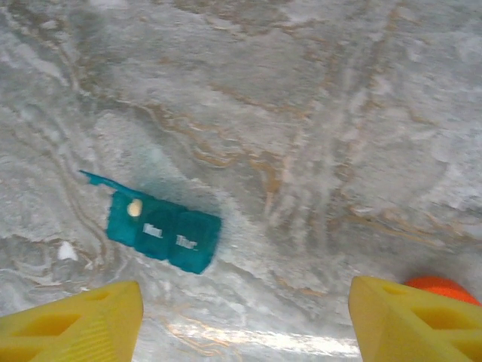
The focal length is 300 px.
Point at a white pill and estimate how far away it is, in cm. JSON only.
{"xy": [135, 207], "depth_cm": 22.1}
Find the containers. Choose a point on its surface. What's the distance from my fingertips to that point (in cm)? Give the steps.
Where the fingertips would meet: pixel (245, 292), depth ≈ 9.3 cm
Containers: pixel (163, 227), depth ≈ 20.8 cm
Forward = object depth - fingertip depth = 20.8 - 9.3 = 11.5 cm
Right of the fingertips ≈ -5.6 cm
Down from the fingertips ≈ -0.3 cm
Straight-line distance = sqrt(forward^2 + right^2 + down^2) = sqrt(11.5^2 + (-5.6)^2 + (-0.3)^2) = 12.8 cm
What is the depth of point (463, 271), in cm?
17.7
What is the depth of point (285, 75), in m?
0.203
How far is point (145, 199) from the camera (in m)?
0.221
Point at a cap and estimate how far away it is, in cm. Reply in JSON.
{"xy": [444, 287], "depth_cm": 16.9}
